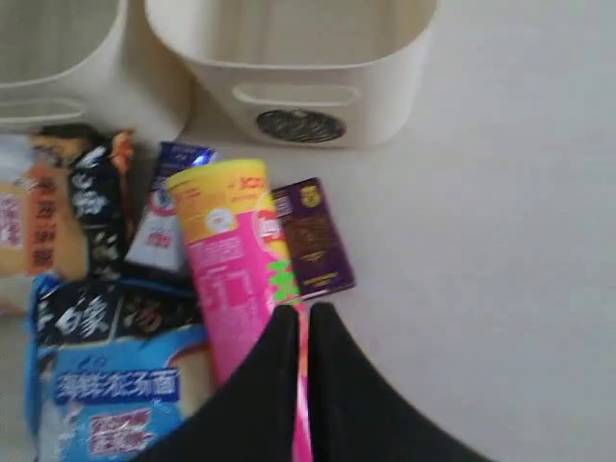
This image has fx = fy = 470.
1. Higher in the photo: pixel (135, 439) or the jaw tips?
the jaw tips
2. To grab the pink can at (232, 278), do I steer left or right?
left
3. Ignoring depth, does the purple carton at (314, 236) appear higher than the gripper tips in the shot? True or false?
true
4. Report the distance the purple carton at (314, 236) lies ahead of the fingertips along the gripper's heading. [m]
0.227 meters
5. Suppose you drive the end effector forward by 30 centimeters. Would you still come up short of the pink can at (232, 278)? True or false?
false
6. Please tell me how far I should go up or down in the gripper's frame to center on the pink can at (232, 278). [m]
0.073 meters down
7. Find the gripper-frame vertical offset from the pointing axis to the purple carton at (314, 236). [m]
0.071 meters down
